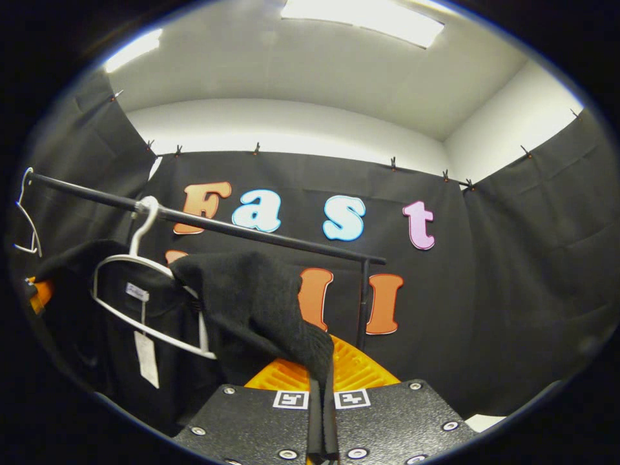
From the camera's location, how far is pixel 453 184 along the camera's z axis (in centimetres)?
105.6

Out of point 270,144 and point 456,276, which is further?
point 270,144

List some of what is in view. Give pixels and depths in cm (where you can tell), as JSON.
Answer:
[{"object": "rail", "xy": [210, 223], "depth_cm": 27.8}, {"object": "garment", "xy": [256, 303]}, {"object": "hanger", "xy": [146, 303]}]

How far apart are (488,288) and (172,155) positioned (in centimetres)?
216.6

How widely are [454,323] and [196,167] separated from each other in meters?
1.774

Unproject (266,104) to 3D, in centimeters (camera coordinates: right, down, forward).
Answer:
(-39.7, -129.5, 148.6)

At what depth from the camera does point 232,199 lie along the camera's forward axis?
103.3cm

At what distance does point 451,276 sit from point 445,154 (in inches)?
69.53

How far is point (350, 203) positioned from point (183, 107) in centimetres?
199.2

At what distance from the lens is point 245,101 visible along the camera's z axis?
1.457 metres

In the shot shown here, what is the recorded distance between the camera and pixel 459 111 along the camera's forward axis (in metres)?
1.374

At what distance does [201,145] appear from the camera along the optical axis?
1.217 metres

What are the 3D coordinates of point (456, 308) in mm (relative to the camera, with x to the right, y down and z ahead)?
(705, 412, 748)

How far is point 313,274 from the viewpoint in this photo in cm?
85.1

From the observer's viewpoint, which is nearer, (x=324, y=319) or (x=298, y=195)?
(x=324, y=319)

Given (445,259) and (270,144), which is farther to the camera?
(270,144)

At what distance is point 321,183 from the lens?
1.067m

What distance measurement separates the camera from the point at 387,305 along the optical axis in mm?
770
